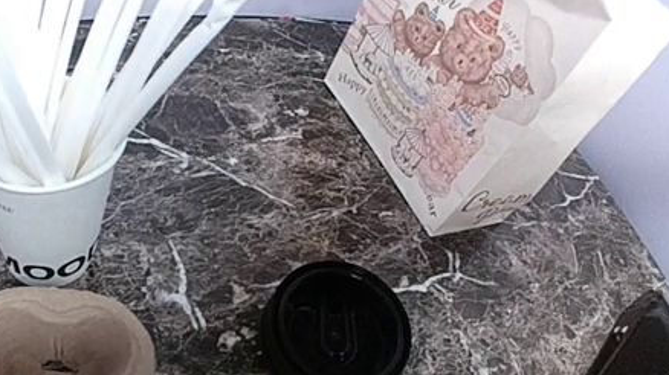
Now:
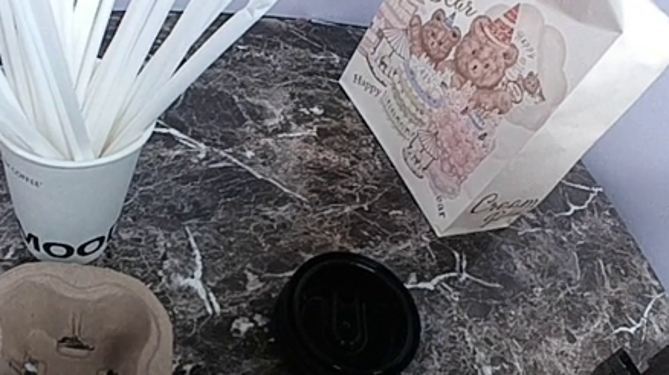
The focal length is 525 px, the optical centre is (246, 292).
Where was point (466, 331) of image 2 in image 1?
[461, 333]
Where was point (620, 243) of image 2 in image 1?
[619, 232]
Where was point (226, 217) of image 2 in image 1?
[210, 228]
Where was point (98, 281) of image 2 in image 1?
[77, 304]
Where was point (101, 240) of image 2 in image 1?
[81, 259]
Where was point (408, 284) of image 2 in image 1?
[399, 288]
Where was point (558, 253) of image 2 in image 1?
[554, 247]
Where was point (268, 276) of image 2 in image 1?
[254, 287]
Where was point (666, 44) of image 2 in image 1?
[659, 30]
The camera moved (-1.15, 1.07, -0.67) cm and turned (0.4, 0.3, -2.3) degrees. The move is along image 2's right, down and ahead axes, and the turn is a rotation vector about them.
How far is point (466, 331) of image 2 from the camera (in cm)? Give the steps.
In image 1: (461, 333)
Lens distortion: too large to triangulate
Estimated depth: about 39.7 cm
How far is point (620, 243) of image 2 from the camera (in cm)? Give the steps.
In image 1: (619, 232)
Lens distortion: too large to triangulate
Estimated depth: about 56.8 cm
